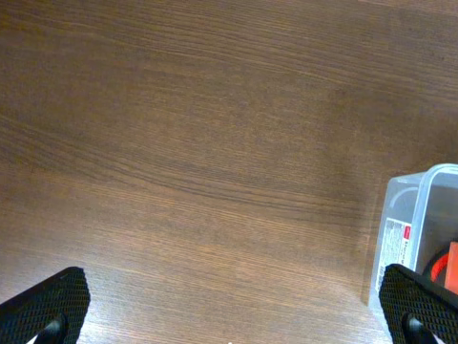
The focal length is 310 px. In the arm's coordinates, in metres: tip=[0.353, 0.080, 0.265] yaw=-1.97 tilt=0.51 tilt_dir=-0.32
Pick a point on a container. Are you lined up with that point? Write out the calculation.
Container: at (438, 199)
Where the gripper would land: (244, 212)
Offset right in the picture ≈ 0.229 m
Offset up in the picture ≈ 0.017 m
Picture right, in the arm's axes = (cos(yaw), sin(yaw)) = (cos(-1.97), sin(-1.97)) = (-0.389, -0.921)
Picture up, in the arm's axes = (-sin(yaw), cos(yaw)) = (0.921, -0.389)
Move = offset right × picture right + offset up × picture up = 0.229 × (-0.389, -0.921) + 0.017 × (0.921, -0.389) = (-0.073, -0.218) m
Goal = tip + move = (0.353, 0.080) + (-0.073, -0.218) = (0.280, -0.138) m
Distance to move = √((-0.073)² + (-0.218)²) = 0.230 m
Lined up (within 0.02 m)? 0.230 ≥ 0.02, so no
